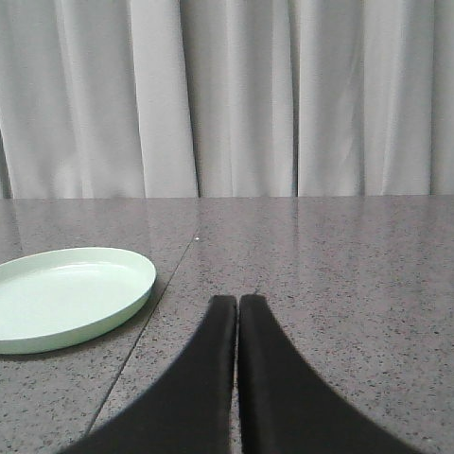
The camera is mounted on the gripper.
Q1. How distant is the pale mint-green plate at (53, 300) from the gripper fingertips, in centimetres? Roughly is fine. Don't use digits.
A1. thirty-eight centimetres

